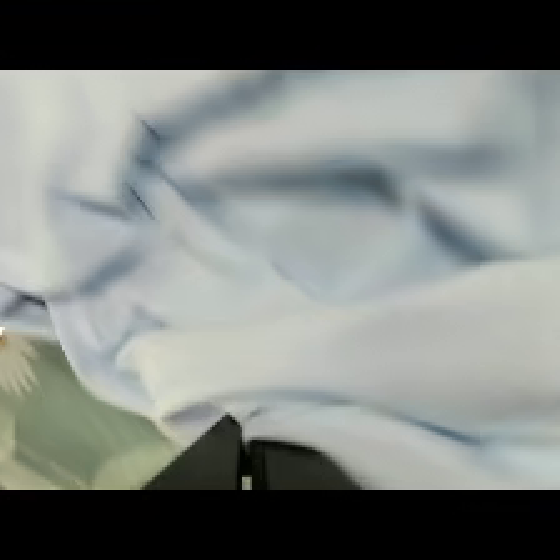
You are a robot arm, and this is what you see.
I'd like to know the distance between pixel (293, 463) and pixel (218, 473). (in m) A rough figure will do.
0.02m
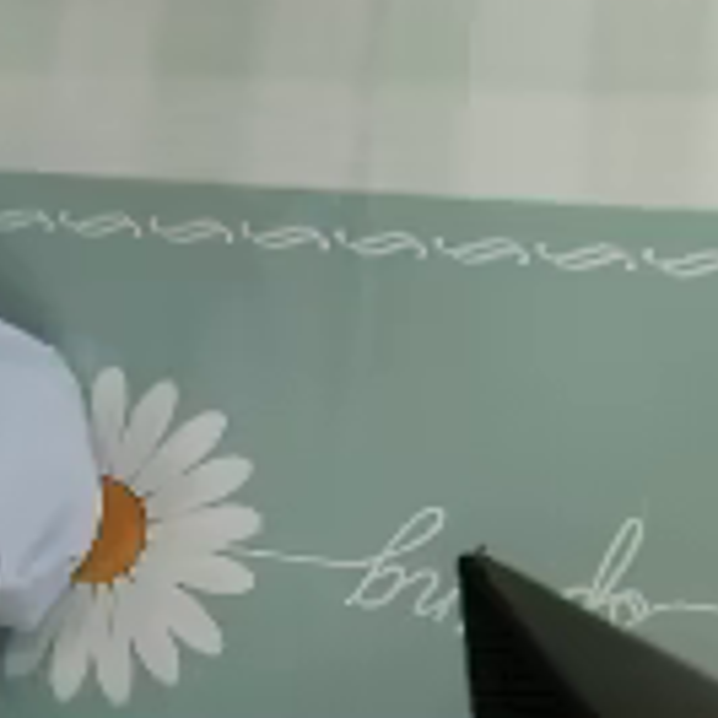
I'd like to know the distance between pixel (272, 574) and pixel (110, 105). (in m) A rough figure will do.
0.19m
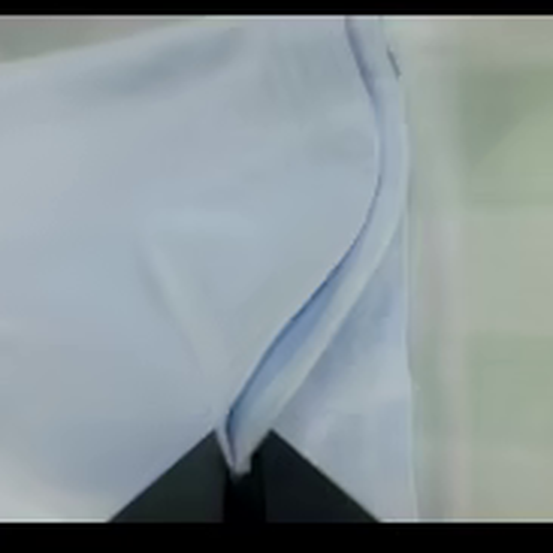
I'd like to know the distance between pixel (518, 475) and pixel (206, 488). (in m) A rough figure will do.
0.14m
